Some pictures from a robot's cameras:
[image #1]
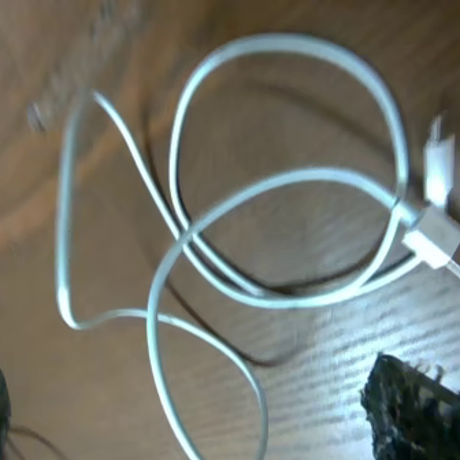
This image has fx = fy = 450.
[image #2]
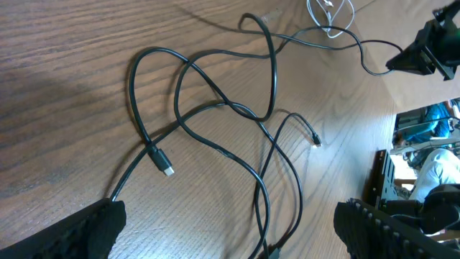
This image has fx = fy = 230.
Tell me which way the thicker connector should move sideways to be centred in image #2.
Right
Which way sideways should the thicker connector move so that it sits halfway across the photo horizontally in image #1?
Left
